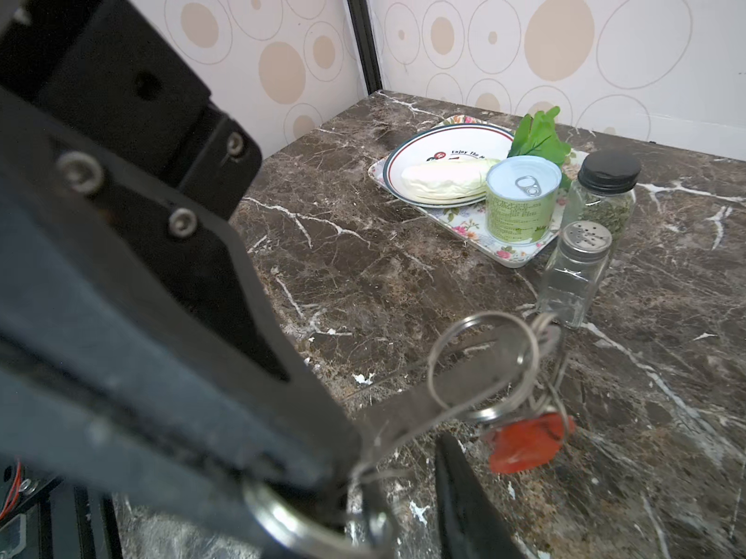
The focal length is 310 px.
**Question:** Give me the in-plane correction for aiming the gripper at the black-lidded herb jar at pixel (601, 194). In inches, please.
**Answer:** 7.0 right / 1.1 up

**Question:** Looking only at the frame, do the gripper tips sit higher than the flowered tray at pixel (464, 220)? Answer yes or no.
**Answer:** No.

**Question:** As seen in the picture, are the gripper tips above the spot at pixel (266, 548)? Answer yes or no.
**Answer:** Yes.

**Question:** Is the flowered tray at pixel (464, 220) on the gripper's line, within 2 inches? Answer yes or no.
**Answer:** No.

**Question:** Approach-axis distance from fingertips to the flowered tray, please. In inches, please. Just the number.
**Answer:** 12.9

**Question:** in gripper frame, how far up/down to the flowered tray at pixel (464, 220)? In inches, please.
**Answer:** 1.3 down

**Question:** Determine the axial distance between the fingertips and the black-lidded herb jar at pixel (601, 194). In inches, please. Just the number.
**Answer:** 7.7

